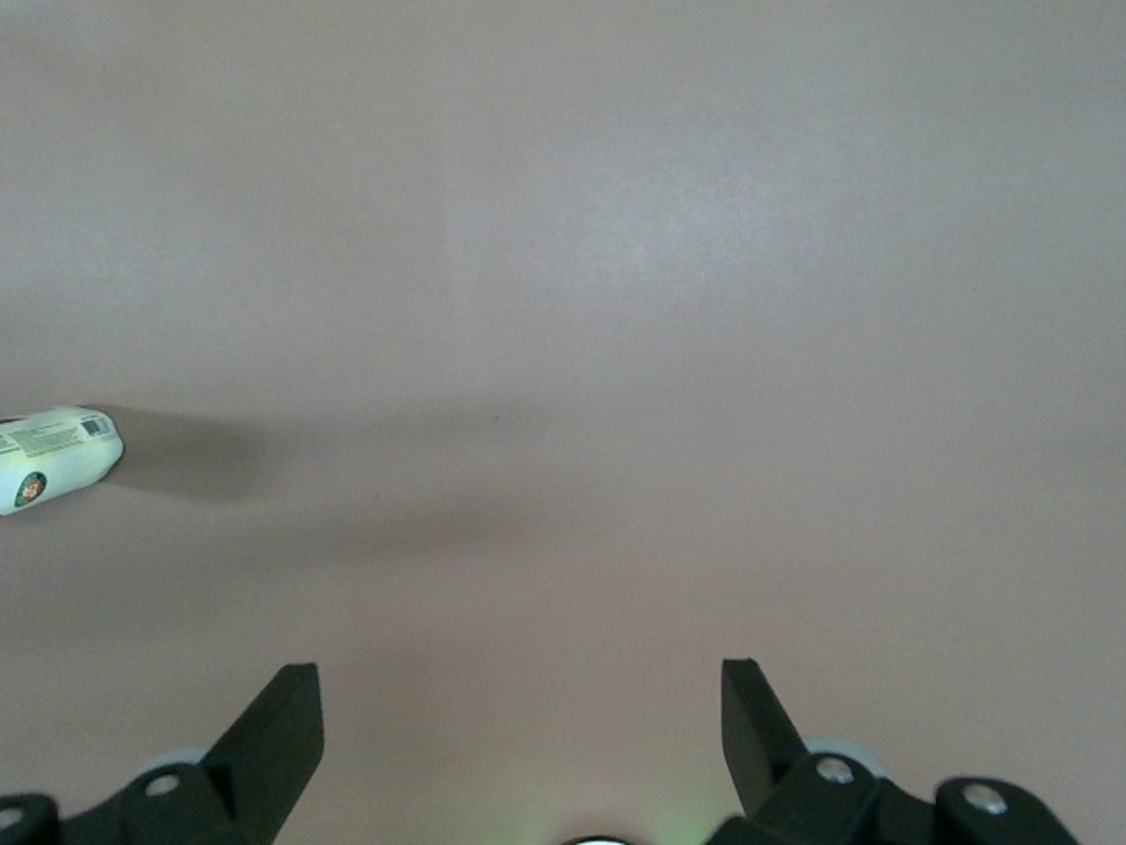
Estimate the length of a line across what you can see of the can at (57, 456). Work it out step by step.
Physical size ~ 7.3 cm
Opposite edges: (46, 410), (66, 494)
Size in pixels = sqrt((66 - 46)**2 + (494 - 410)**2) = 86 px
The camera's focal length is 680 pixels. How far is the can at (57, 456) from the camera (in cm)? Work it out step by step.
Depth = focal length * physical size / size in pixels = 680 * 7.3 / 86 = 57.7 cm
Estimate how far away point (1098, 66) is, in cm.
58.1
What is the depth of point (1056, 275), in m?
0.612
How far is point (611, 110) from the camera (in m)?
0.584
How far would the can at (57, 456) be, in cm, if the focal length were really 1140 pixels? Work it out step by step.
Depth = focal length * physical size / size in pixels = 1140 * 7.3 / 86 = 96.8 cm
